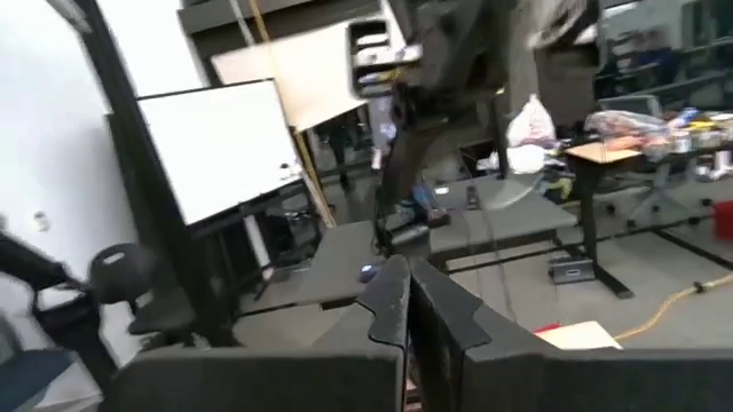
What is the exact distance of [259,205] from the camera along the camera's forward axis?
120.77 inches

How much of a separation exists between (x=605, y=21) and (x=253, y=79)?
335.4cm

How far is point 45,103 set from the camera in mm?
2422

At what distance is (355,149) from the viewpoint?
3.634m

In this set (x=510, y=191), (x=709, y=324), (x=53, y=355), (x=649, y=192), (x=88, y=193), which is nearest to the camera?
(x=510, y=191)

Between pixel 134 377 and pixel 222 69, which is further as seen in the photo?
pixel 222 69

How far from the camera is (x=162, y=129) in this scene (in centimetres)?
247.2

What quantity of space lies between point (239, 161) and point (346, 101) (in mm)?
1092

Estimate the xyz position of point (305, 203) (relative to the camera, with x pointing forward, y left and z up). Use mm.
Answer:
(3649, 671, 40)

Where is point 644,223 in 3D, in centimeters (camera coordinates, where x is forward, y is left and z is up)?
(294.4, -217.6, -13.4)

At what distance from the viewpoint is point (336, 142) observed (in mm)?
3616

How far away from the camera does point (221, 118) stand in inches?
109.71

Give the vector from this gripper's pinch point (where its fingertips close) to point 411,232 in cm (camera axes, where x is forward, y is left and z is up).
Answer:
(49.3, -5.2, -2.3)

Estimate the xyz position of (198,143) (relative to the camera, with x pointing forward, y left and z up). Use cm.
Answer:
(265.7, 126.2, 45.9)

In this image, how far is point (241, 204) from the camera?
2.932 metres

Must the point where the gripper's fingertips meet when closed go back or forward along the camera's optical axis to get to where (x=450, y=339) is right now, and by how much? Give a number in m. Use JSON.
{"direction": "back", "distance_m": 0.046}

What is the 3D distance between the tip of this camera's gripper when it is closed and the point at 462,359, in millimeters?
52

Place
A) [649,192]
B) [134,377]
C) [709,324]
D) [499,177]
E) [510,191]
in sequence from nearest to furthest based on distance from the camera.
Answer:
[134,377] < [510,191] < [499,177] < [709,324] < [649,192]

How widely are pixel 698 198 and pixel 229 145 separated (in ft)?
12.641

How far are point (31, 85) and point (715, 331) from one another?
4.155 meters

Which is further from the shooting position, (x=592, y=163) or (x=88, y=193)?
(x=88, y=193)

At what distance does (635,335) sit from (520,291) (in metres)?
0.715

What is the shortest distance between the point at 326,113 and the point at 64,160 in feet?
6.449

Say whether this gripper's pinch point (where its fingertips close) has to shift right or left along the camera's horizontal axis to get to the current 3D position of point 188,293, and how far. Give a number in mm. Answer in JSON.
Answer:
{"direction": "left", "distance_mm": 337}

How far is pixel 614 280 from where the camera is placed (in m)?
2.268

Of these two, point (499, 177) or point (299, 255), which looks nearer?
point (499, 177)

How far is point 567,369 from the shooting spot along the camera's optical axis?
0.034 metres
